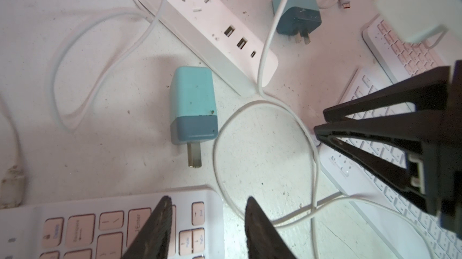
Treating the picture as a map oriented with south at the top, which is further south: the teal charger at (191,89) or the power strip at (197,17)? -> the power strip
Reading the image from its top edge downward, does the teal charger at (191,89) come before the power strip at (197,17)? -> no
